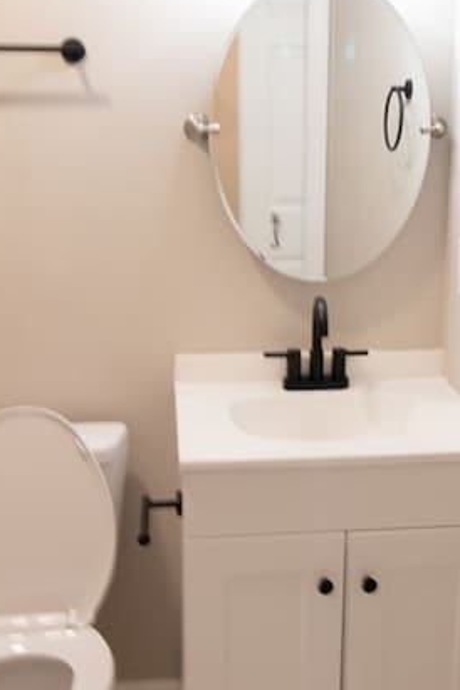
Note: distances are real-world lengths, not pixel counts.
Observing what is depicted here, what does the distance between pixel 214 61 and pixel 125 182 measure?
13.4 inches

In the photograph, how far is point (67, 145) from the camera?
7.19 feet

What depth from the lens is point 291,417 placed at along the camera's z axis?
221 cm

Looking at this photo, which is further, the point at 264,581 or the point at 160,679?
the point at 160,679

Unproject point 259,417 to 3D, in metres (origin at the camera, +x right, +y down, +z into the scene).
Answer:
(0.07, 0.16, 2.22)

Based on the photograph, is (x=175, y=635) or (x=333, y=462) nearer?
(x=333, y=462)

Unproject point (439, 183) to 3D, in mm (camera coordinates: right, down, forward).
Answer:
(500, -386, 2254)

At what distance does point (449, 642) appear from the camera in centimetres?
199

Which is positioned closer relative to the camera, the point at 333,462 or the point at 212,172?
the point at 333,462

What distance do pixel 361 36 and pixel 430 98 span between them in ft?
0.72

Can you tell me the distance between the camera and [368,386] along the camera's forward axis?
7.48 feet

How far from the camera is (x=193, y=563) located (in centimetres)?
191

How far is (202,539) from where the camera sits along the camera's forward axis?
1.89 metres

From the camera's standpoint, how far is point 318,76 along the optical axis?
2181 millimetres

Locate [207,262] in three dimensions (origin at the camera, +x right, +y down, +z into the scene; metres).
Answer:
(-0.05, -0.19, 2.27)

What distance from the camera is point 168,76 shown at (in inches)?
85.6

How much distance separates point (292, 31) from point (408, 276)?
64cm

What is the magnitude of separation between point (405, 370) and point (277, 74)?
0.77 metres

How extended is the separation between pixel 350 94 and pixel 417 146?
0.65 ft

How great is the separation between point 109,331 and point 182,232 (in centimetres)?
29

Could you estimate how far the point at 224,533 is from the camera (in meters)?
1.89
